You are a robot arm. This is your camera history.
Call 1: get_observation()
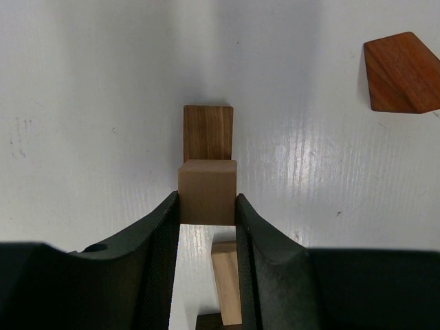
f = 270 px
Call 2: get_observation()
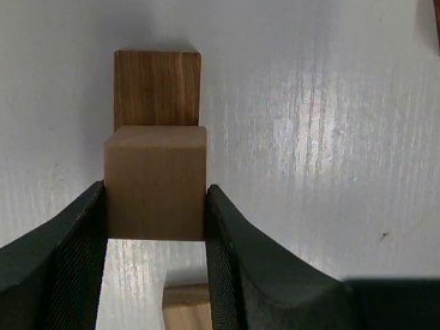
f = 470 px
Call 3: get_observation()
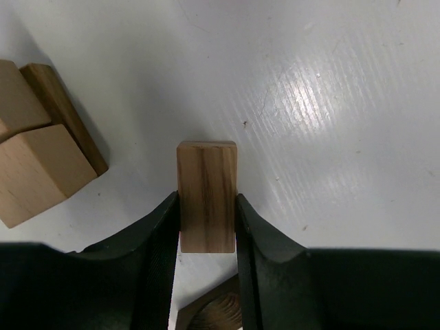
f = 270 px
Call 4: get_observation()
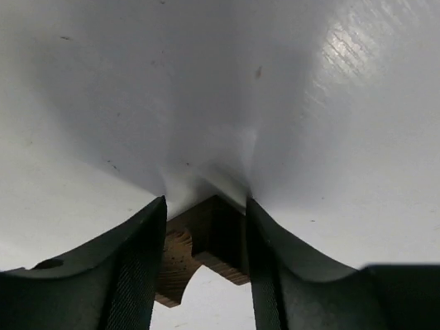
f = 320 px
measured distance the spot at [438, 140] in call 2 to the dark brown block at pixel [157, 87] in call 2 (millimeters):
110
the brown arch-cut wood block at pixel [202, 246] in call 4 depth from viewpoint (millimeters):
130
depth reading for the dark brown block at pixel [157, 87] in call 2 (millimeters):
157
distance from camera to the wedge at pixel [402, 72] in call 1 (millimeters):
144
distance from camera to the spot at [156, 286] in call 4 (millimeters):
131
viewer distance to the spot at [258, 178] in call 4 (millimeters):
137
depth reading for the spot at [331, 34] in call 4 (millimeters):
92
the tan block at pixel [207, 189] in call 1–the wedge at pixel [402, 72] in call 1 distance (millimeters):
123
